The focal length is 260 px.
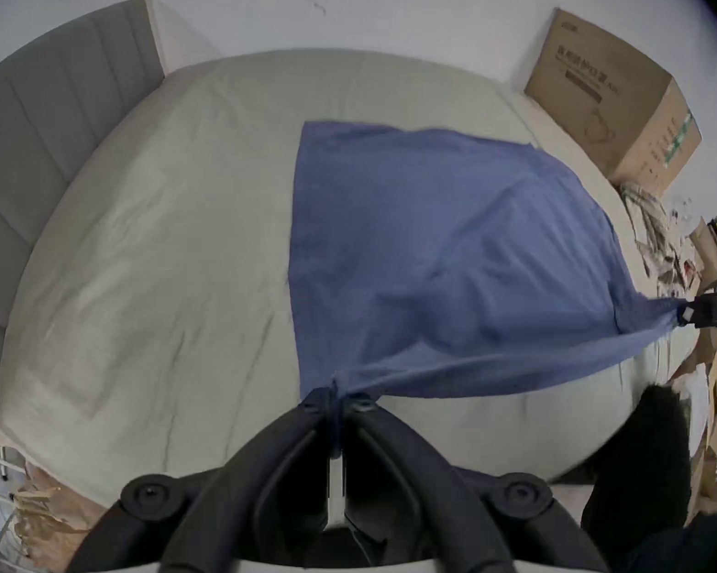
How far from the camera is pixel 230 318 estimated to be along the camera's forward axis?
22.0 cm

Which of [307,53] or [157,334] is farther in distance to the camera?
[307,53]

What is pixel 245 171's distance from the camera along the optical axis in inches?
12.28

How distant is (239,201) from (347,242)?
0.479 feet

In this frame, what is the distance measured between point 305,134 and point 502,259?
1.108ft

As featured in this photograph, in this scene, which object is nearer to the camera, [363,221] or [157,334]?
[157,334]

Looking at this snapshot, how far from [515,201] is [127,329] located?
20.84 inches

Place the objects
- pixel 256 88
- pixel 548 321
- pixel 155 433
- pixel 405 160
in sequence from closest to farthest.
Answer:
pixel 155 433, pixel 548 321, pixel 405 160, pixel 256 88

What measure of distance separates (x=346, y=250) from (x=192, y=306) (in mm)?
165

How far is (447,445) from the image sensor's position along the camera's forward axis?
191mm

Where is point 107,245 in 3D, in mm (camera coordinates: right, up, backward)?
(-331, 55, -234)

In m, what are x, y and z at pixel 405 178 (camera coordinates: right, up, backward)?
(0.064, 0.143, -0.324)

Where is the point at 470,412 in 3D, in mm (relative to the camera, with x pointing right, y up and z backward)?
(104, -114, -207)

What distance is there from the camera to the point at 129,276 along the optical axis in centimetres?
22.0

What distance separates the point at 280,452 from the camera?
2.51 inches

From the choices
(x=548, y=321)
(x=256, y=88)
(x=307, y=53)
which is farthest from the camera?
(x=307, y=53)

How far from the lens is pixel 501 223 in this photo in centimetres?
31.5

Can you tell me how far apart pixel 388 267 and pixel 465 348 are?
4.27 inches

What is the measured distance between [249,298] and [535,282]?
0.328 m

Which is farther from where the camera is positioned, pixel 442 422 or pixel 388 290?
pixel 388 290

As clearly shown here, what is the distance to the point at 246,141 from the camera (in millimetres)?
345

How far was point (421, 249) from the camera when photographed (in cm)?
27.3

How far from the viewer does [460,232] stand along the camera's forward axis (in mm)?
293
